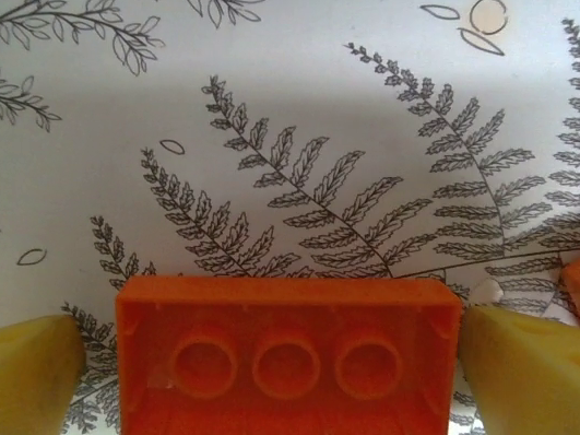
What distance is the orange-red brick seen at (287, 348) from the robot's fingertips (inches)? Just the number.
0.4
